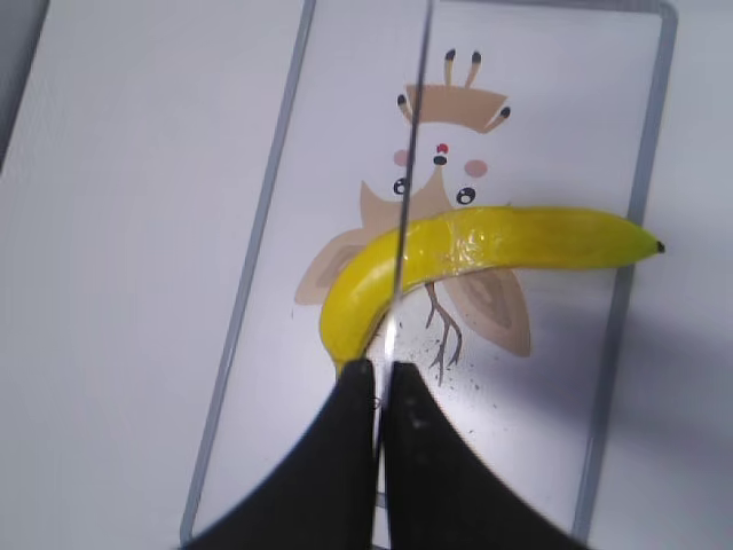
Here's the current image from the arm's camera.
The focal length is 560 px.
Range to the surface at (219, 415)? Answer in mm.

~344 millimetres

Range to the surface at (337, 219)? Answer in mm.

~332 millimetres

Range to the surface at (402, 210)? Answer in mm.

~322 millimetres

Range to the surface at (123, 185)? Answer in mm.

~377 millimetres

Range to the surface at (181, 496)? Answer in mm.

~351 millimetres

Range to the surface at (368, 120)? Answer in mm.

~331 millimetres

